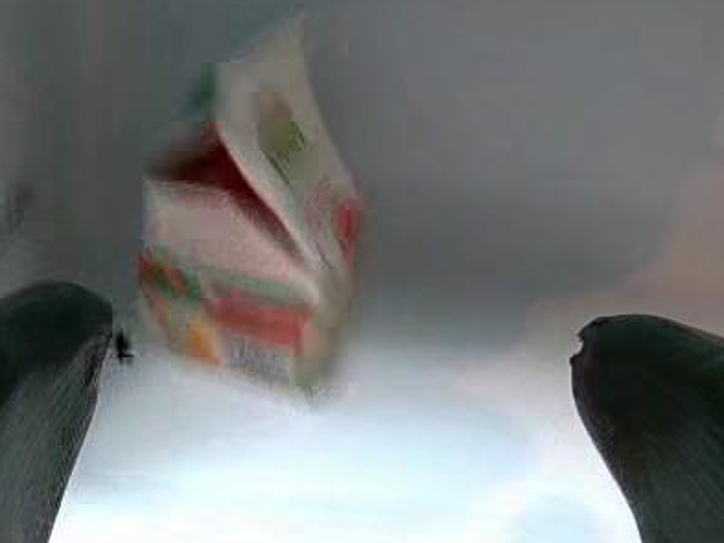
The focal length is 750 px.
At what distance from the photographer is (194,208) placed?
0.783ft

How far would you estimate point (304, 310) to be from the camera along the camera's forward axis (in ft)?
0.829

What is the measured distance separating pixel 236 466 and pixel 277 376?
0.043 metres

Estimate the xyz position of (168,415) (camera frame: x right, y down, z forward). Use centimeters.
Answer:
(-6.4, 4.7, 24.1)

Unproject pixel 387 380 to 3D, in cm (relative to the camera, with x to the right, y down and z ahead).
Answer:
(0.9, 4.0, 27.9)

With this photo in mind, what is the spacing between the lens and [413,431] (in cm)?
25.8

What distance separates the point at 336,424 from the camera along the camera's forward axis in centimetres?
25.4

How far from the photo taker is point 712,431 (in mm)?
76

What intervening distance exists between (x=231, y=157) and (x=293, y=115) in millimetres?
37

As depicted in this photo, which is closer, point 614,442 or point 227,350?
point 614,442

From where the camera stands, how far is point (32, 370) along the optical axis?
0.233 ft

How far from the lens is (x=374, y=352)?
0.954ft

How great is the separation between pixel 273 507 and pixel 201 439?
0.034 meters

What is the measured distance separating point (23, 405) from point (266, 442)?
0.177 metres

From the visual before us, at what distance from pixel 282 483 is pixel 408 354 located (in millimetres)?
84

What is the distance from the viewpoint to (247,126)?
0.781 ft

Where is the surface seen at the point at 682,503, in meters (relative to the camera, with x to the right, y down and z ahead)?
(0.034, 0.025, 0.083)

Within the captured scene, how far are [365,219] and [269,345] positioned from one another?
109 millimetres

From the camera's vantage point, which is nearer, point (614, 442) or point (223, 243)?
point (614, 442)

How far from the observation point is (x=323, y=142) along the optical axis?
0.911ft
